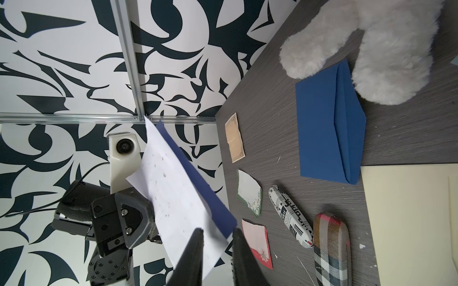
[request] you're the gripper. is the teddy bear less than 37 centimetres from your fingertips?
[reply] yes
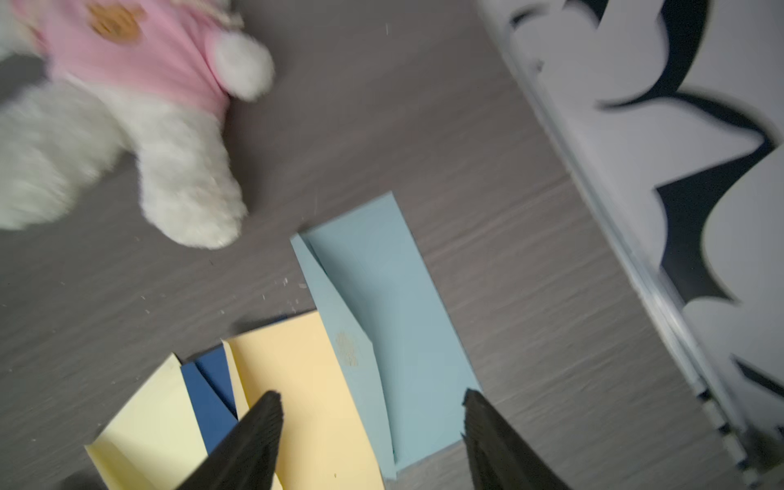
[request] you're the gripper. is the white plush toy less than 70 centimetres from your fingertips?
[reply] yes
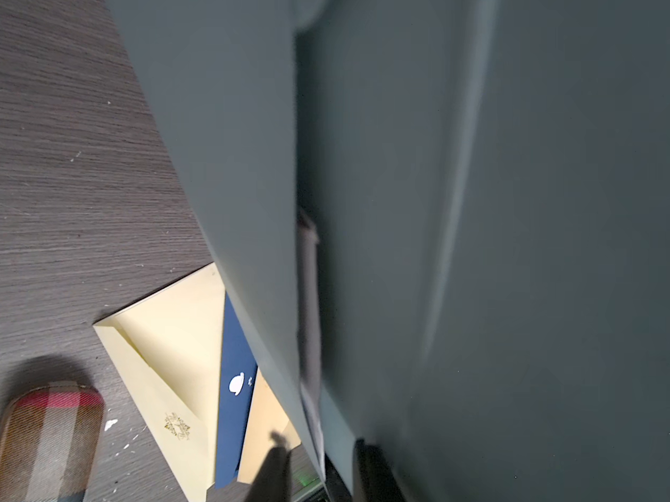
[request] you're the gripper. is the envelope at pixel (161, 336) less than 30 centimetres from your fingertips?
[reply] yes
